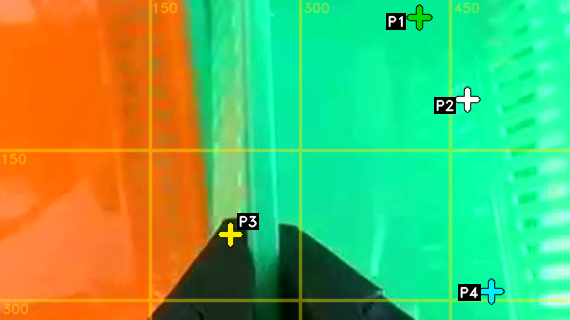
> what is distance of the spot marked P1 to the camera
approximately 0.214 metres
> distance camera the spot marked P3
approximately 0.098 metres
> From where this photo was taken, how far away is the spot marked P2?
approximately 0.216 metres
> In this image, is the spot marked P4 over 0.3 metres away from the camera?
no
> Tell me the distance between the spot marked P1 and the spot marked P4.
approximately 0.094 metres
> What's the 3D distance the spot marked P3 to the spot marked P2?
approximately 0.142 metres
